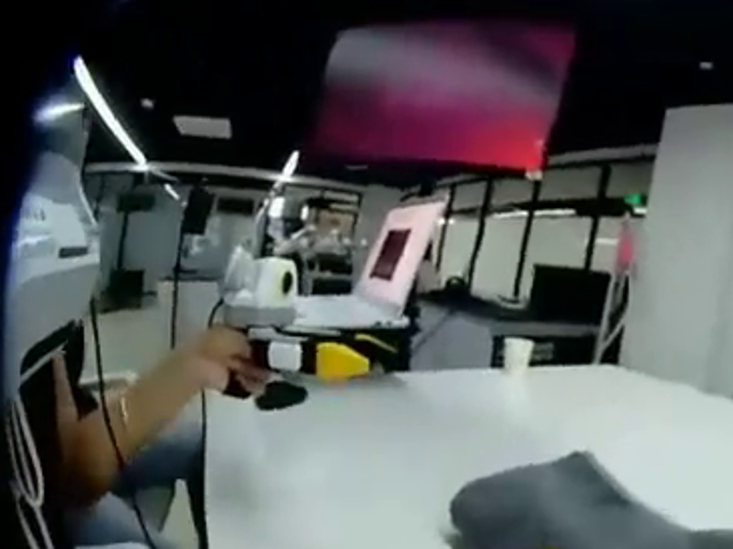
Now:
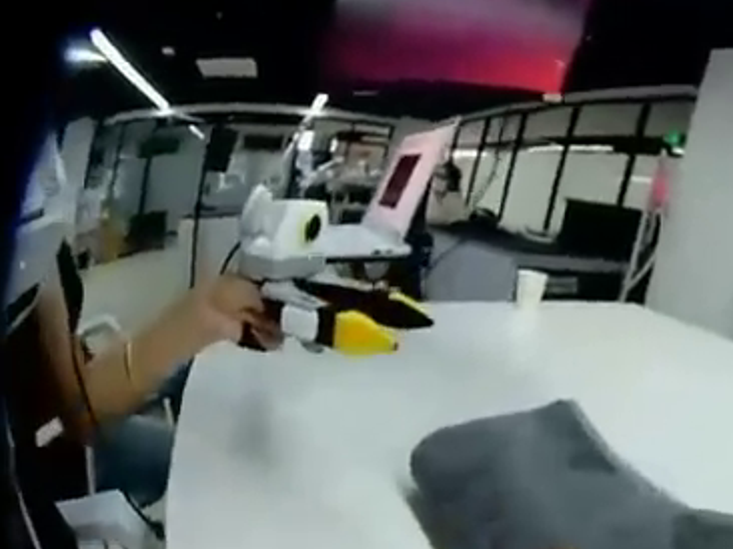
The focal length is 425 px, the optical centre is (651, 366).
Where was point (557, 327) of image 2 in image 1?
[546, 390]
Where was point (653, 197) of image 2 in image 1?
[620, 259]
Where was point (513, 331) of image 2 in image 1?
[506, 396]
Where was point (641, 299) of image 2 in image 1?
[616, 360]
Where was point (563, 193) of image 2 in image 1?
[531, 258]
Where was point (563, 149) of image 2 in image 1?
[528, 214]
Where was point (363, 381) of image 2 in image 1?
[380, 445]
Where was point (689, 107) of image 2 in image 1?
[648, 167]
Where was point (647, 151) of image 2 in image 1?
[610, 213]
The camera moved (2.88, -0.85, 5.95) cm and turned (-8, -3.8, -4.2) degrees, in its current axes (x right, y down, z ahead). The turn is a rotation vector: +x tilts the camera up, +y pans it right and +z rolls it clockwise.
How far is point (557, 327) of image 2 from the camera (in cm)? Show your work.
Match in image 1: (546, 390)
Lens distortion: small
With the camera's turn undone = (546, 390) rotated by (8, 3.8, 4.2) degrees = (576, 324)
Shift in x = 576 - 557 = 19 px
Pixels from centre = 576 - 651 = -75 px
Depth = (focal length * move right - pixels from centre * move ahead) / shift = (425 * 2.88 - (-75) * 5.95) / 19 = (1224 - (-446.25)) / 19 = 1670.25 / 19 = 87.9 cm
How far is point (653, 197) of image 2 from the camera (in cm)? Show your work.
Match in image 1: (620, 259)
Lens distortion: too large to triangulate
Depth by eye: about 278.5 cm
